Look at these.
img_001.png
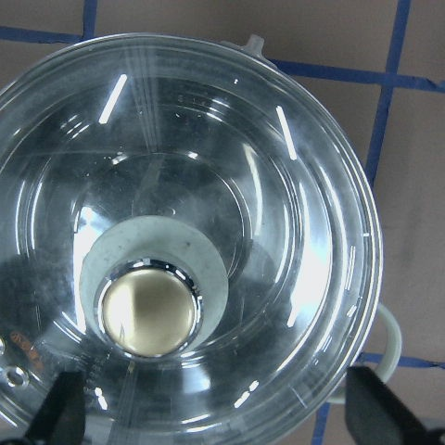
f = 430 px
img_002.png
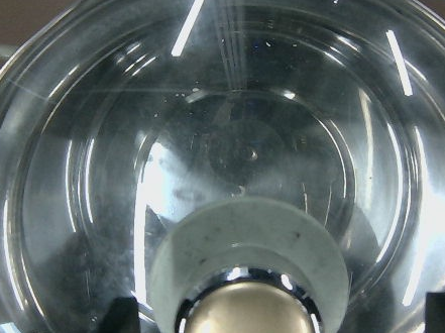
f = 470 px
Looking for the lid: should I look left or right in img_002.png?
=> right
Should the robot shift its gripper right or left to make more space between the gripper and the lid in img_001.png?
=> right
